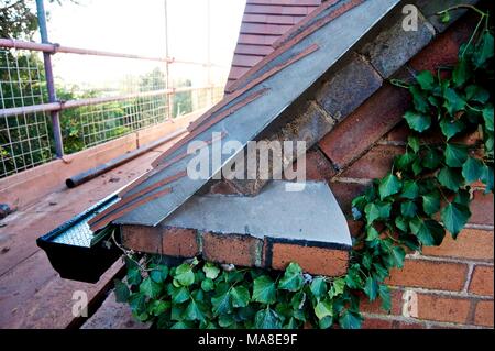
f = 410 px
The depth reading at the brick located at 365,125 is 0.889 meters.
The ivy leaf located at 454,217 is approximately 0.056 meters in width.
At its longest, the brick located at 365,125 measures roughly 0.221 meters.
